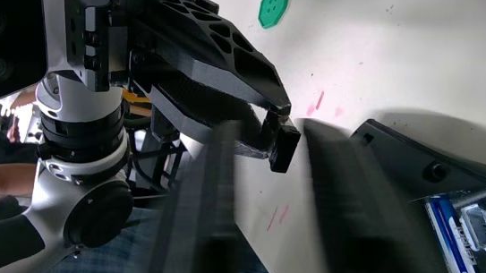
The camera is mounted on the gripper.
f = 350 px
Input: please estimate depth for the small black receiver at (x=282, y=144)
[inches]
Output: 4.2 in
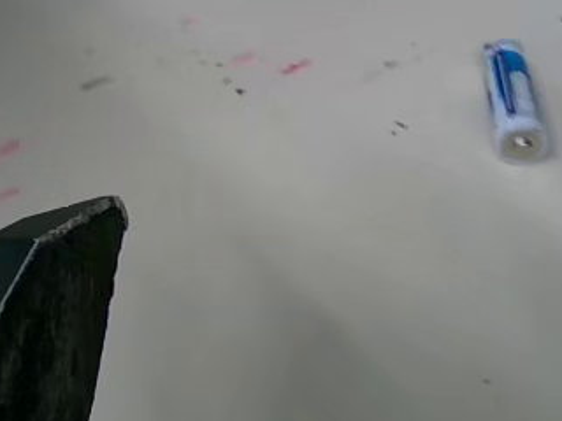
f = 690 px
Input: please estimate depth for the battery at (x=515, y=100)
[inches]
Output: 7.5 in
